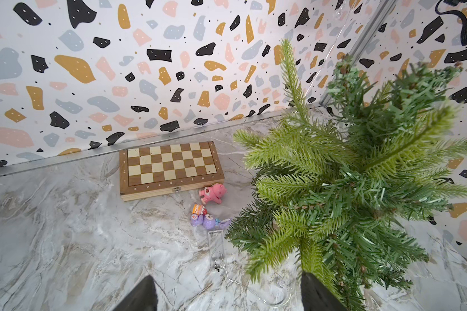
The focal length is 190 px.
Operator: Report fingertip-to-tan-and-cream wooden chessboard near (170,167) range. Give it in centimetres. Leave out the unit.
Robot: 40.5
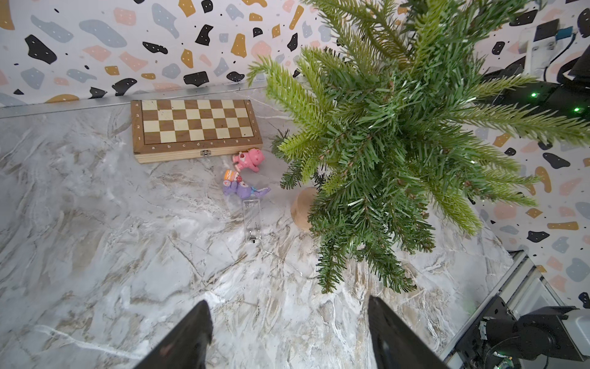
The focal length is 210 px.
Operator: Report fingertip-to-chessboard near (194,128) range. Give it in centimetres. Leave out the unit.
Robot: 41.6
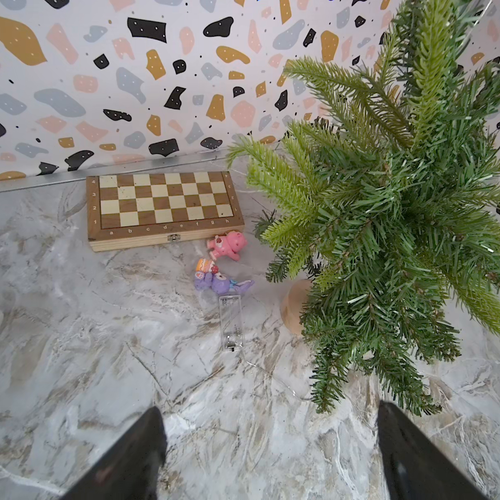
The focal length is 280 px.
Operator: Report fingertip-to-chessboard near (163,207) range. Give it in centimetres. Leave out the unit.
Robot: 43.3
